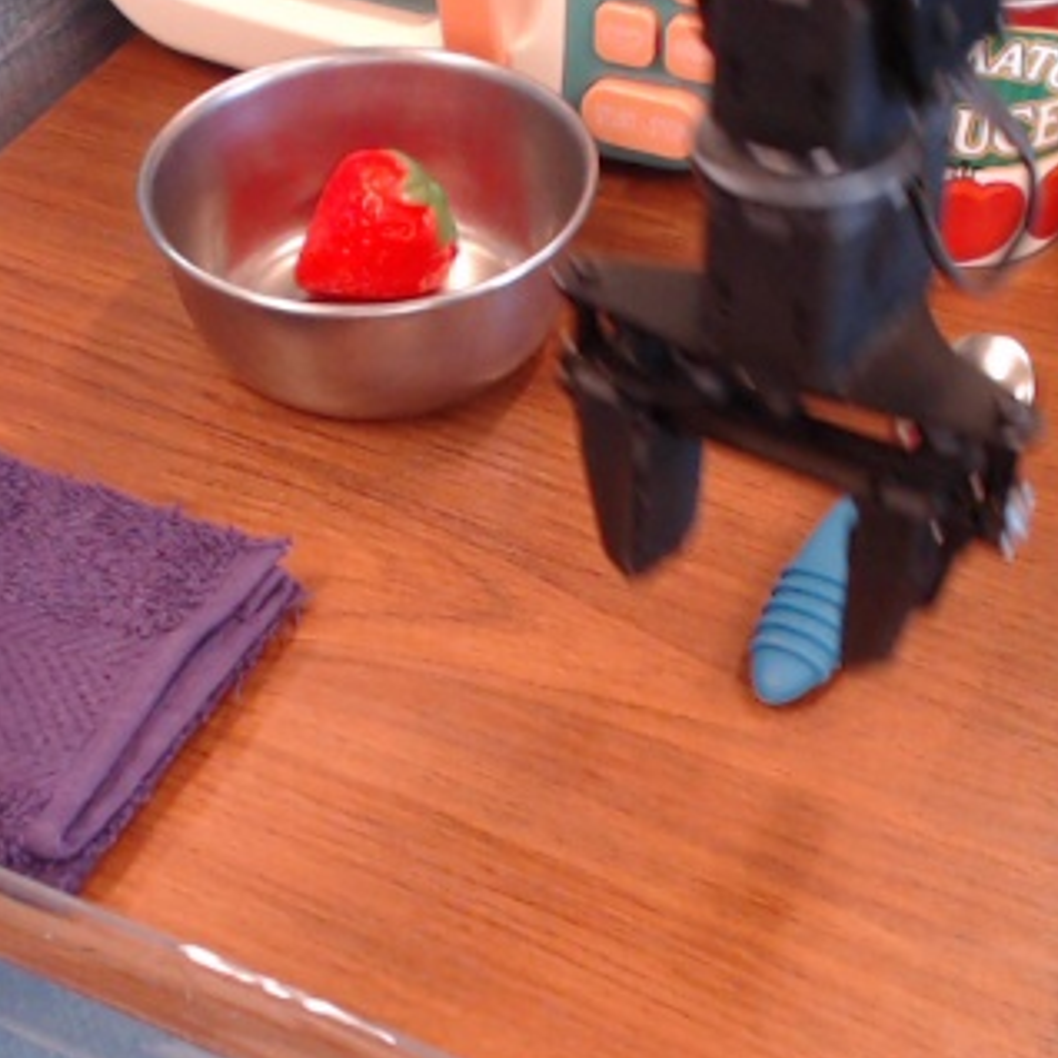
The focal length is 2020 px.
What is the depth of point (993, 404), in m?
0.370
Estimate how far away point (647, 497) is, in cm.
42.4
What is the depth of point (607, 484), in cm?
42.1
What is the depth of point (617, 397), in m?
0.404
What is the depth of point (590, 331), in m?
0.415
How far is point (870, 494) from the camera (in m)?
0.380
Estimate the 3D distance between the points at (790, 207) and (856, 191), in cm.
1.2
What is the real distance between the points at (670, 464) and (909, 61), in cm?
11.5
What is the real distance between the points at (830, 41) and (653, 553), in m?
0.136
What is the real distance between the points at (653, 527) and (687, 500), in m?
0.014
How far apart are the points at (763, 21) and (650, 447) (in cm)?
10.3
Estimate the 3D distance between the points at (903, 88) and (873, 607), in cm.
10.3
